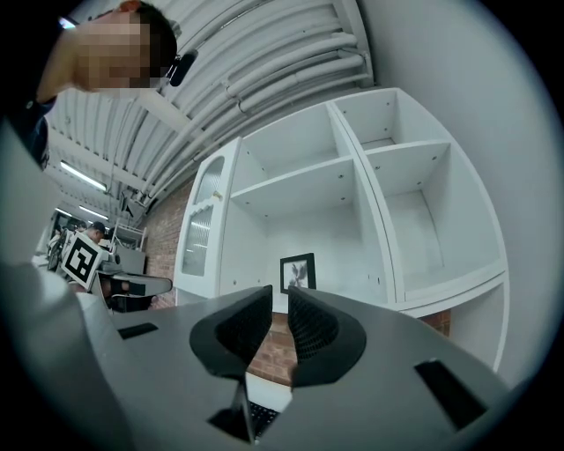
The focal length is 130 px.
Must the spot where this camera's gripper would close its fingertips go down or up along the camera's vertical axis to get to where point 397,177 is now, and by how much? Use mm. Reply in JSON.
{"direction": "up", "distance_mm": 191}

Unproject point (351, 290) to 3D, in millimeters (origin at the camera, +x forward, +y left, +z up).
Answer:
(384, -229, -222)

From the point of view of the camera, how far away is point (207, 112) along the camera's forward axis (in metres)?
0.832

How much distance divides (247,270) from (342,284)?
1.075ft

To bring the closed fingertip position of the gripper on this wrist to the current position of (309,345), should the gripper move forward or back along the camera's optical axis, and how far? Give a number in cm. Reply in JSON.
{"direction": "back", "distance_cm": 3.6}

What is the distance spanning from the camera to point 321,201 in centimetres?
45.7

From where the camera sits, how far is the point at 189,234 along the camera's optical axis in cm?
48.3

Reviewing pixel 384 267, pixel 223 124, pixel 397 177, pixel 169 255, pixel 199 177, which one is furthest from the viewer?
pixel 169 255

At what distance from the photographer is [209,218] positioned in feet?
1.421

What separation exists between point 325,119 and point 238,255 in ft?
2.024

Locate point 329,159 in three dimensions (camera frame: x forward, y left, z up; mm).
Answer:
(576, -223, 300)

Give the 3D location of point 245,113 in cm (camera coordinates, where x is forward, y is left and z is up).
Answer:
(92.0, 30.9, 93.5)

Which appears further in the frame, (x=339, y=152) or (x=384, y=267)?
(x=339, y=152)

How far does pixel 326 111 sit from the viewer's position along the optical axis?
0.414 meters

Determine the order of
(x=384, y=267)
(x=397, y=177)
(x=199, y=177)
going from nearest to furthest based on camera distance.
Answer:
(x=384, y=267) < (x=397, y=177) < (x=199, y=177)

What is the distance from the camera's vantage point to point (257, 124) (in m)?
1.050

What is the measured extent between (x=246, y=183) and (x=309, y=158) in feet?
1.140

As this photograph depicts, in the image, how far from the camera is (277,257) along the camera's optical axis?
21.23 inches

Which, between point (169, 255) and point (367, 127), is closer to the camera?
point (367, 127)

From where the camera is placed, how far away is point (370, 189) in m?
0.239

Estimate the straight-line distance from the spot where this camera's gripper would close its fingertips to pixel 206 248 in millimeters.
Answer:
373

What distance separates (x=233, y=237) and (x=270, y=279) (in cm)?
23.9

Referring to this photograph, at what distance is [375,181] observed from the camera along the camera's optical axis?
0.237 meters

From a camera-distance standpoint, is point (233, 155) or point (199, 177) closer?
point (233, 155)

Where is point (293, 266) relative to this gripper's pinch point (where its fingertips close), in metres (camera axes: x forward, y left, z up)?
(0.274, -0.040, -0.075)

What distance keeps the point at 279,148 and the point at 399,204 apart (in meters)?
0.562

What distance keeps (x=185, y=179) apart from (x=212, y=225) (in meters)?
1.834
